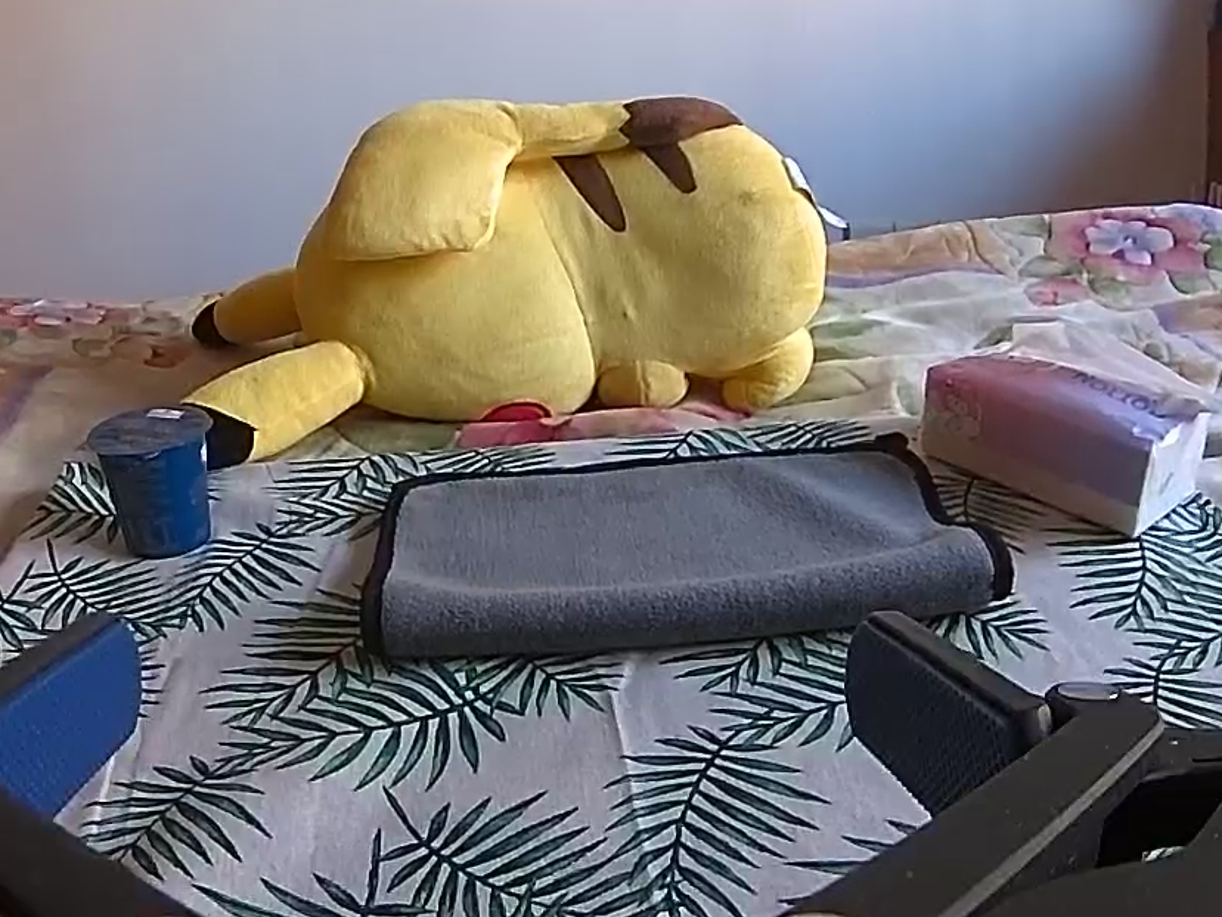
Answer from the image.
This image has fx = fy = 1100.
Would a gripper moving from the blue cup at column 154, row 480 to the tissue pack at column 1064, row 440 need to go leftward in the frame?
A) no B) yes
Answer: A
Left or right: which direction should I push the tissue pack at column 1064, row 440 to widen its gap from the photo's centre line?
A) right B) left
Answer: A
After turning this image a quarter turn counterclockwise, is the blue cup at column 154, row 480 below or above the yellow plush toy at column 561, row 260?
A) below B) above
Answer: A
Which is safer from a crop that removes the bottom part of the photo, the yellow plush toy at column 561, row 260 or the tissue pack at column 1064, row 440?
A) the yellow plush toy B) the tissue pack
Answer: A
